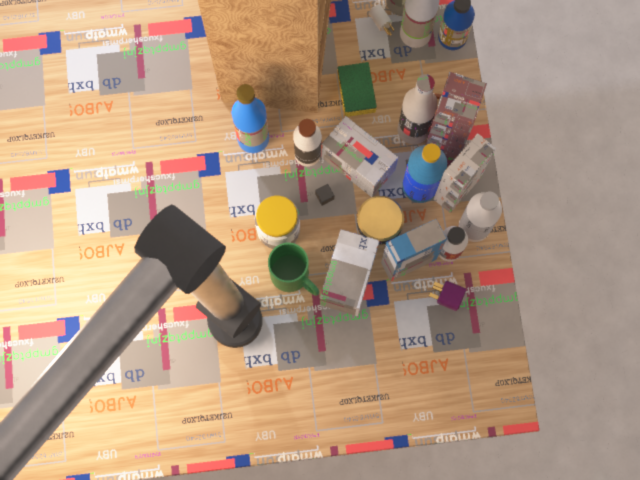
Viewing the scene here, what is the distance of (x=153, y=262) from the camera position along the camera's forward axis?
1.24 metres

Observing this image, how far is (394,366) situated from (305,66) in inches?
21.64

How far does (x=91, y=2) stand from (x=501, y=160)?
116.5 cm

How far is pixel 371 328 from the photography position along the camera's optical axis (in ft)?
6.26

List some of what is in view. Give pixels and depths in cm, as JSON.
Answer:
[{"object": "charger", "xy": [381, 18], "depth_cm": 201.7}, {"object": "bottle", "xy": [307, 143], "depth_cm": 186.7}]

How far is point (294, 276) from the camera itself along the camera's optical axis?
1926 mm

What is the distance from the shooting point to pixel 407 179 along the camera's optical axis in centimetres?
189.0

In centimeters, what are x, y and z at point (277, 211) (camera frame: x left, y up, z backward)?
(7.4, 5.0, -185.3)

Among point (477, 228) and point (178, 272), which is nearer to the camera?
point (178, 272)

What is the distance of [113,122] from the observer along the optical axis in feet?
6.56

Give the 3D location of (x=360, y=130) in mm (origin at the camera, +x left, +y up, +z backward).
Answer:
(-73, 197, -1912)

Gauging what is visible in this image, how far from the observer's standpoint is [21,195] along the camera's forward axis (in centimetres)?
196.4

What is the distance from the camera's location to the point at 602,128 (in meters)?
2.76

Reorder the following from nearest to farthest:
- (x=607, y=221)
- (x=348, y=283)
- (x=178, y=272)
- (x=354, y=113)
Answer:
1. (x=178, y=272)
2. (x=348, y=283)
3. (x=354, y=113)
4. (x=607, y=221)

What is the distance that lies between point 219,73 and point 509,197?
1089mm

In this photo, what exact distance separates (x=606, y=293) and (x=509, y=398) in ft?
2.88

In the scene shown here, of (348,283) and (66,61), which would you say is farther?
(66,61)

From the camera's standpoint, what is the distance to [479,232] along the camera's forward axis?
1.88 meters
